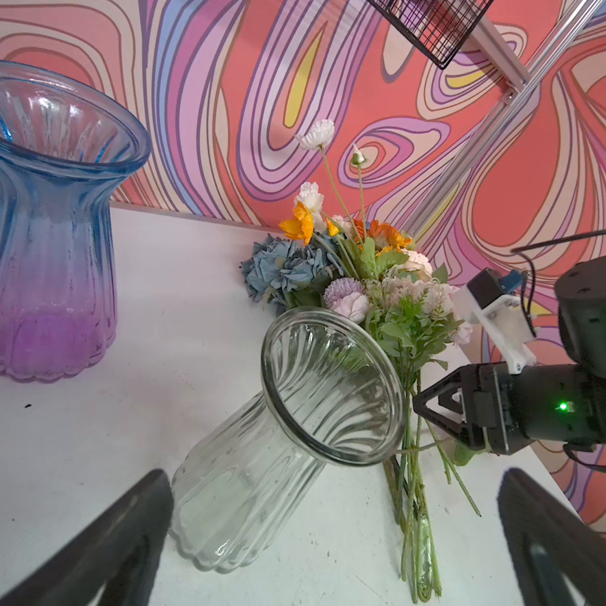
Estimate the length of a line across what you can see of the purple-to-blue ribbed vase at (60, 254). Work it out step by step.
Real size ≈ 22.9 cm
Endpoints: (35, 67), (76, 373)
Apparent size = √((76 - 35)² + (373 - 67)²) = 309 px
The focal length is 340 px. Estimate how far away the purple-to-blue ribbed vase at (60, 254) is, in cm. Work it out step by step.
Depth = focal length × real size / apparent size = 340 × 22.9 / 309 = 25.2 cm
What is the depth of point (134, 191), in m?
0.526
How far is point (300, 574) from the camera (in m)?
0.317
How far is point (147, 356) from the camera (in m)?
0.372
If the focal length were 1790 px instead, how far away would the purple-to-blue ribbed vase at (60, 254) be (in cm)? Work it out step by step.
Depth = focal length × real size / apparent size = 1790 × 22.9 / 309 = 132.7 cm
